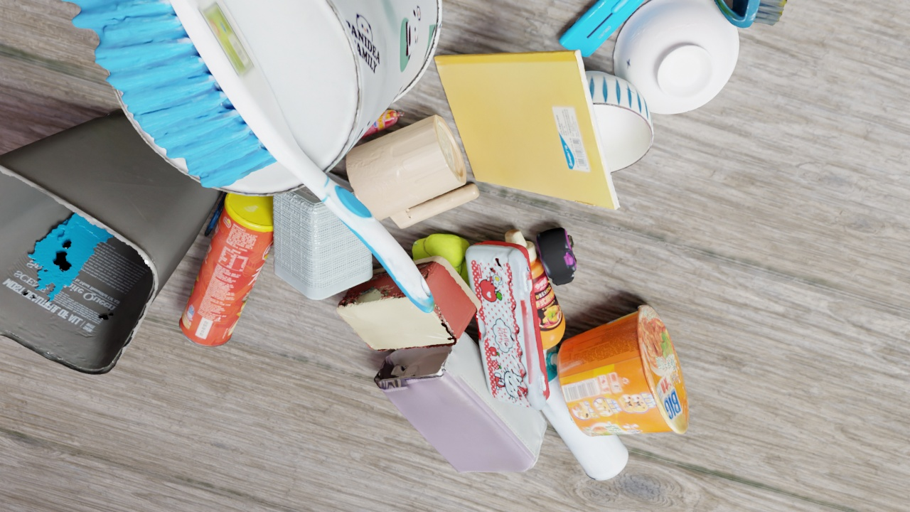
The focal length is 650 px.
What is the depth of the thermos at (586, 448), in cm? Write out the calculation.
Opposite edges: (544, 350), (624, 467)
True span across the view ≈ 18.6 cm
Span in pixels = sqrt((624 - 544)^2 + (467 - 350)^2) = 142 px
Depth = focal length * true span / span in pixels = 650 * 18.6 / 142 = 85.1 cm
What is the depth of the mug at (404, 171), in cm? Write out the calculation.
Opposite edges: (356, 196), (462, 153)
True span across the view ≈ 12.5 cm
Span in pixels = sqrt((462 - 356)^2 + (196 - 153)^2) = 114 px
Depth = focal length * true span / span in pixels = 650 * 12.5 / 114 = 71.3 cm
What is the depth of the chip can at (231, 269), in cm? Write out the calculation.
Opposite edges: (258, 196), (203, 345)
True span across the view ≈ 19.6 cm
Span in pixels = sqrt((258 - 203)^2 + (345 - 196)^2) = 159 px
Depth = focal length * true span / span in pixels = 650 * 19.6 / 159 = 80.1 cm
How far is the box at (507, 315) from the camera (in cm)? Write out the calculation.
Opposite edges: (494, 241), (520, 405)
True span across the view ≈ 18.9 cm
Span in pixels = sqrt((520 - 494)^2 + (405 - 241)^2) = 166 px
Depth = focal length * true span / span in pixels = 650 * 18.9 / 166 = 74.0 cm
